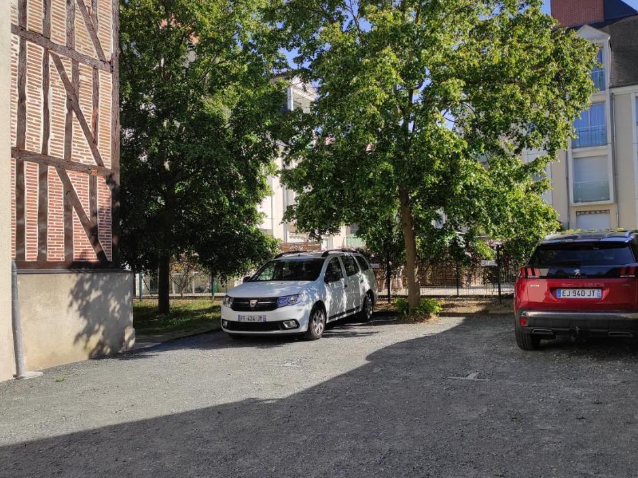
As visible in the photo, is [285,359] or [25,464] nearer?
[25,464]

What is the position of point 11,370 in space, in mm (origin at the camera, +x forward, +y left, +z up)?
(8519, 4411, -1889)

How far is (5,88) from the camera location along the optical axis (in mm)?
8599

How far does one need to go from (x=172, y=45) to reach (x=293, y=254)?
6.57 m

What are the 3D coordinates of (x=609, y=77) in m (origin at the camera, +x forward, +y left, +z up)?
(28.46, -13.98, 7.81)

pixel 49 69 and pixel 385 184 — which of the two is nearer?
pixel 49 69

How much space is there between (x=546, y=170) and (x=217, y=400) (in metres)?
27.1

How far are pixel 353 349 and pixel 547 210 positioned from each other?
649cm

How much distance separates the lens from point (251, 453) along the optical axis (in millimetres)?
4874

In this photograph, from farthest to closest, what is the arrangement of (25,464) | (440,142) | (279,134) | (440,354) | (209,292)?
(209,292) > (279,134) > (440,142) > (440,354) > (25,464)

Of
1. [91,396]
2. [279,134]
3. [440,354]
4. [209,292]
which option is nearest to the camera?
[91,396]

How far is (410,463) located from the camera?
4.53 m

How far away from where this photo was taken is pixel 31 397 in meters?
7.31

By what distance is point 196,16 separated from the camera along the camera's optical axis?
587 inches

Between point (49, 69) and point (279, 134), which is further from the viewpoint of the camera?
point (279, 134)

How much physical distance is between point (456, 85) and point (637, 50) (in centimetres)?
2244

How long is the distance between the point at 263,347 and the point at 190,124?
6.50m

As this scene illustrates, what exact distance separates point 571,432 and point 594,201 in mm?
26272

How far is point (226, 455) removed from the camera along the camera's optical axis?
191 inches

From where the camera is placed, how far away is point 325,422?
18.8 feet

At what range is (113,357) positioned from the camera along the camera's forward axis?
10193mm

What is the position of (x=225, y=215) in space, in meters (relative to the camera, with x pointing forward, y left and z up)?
(15.70, 2.47, 0.62)

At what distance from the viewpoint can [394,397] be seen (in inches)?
261
